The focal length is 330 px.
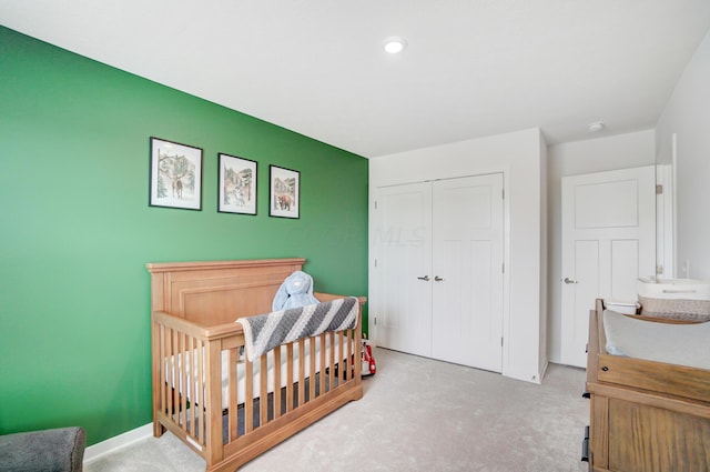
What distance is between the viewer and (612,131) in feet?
9.73

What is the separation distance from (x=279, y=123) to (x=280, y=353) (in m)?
1.90

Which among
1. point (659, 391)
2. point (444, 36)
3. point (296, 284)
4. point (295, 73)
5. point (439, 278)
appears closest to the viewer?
point (659, 391)

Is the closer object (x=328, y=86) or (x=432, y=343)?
(x=328, y=86)

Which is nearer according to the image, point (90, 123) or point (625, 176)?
point (90, 123)

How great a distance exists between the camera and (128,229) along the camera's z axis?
2.00m

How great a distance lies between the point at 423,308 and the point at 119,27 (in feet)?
10.8

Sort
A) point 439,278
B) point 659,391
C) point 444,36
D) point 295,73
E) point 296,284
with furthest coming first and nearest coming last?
point 439,278 > point 296,284 > point 295,73 > point 444,36 > point 659,391

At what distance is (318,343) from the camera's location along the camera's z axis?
2.35m

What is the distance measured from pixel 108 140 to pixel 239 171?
85 cm

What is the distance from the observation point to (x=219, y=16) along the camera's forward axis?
150 centimetres

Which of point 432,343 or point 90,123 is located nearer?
point 90,123

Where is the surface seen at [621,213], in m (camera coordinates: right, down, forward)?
(2.41, -0.20, 2.98)

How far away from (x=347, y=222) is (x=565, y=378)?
8.35 ft

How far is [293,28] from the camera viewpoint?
158cm

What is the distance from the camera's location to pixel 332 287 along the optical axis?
11.3 ft

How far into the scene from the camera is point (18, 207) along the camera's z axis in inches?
64.5

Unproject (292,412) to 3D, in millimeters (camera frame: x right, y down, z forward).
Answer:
(-392, 1103, 2062)

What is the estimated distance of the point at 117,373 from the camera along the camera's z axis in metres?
1.96

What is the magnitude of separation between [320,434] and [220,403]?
0.75 meters

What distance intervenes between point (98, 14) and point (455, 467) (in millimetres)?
2847

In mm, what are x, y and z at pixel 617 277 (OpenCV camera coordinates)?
(2392, 374, 3006)

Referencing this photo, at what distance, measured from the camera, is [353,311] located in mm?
2459
